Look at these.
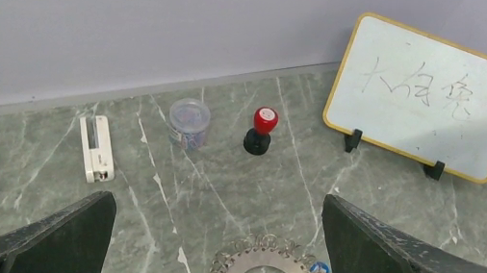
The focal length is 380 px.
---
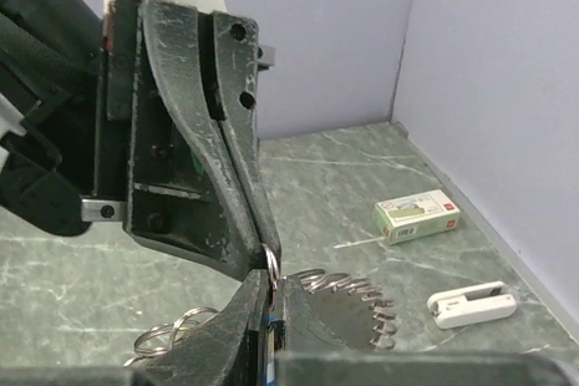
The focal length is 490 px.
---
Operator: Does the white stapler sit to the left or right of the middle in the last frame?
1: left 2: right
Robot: 2
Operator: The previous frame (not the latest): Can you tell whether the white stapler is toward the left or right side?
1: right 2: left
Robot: 2
